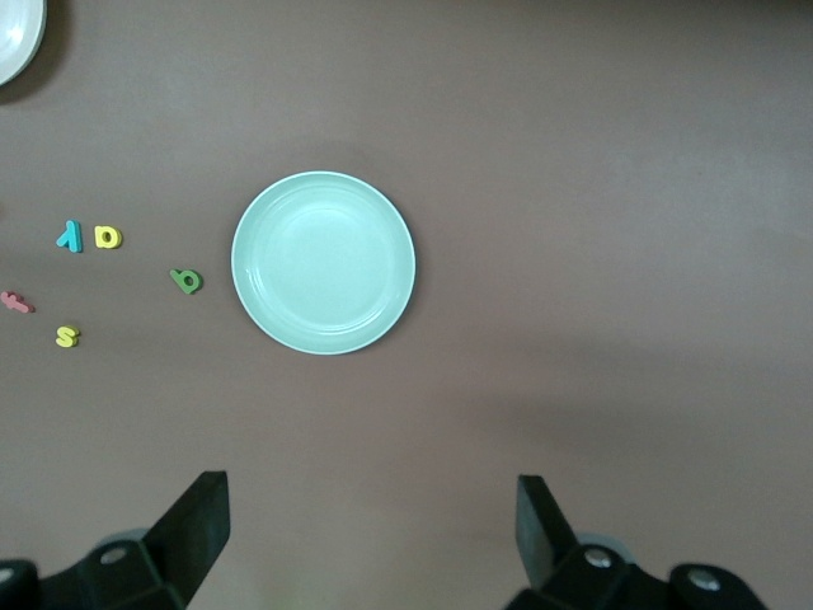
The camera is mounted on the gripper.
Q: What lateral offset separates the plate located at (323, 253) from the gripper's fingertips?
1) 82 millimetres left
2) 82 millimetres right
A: 1) 82 millimetres left
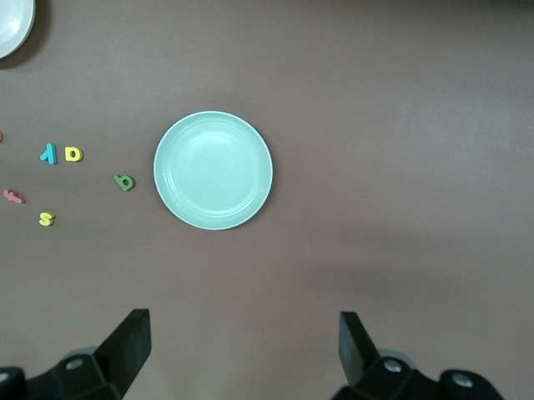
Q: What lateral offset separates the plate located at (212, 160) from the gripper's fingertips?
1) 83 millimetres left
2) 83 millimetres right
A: 1) 83 millimetres left
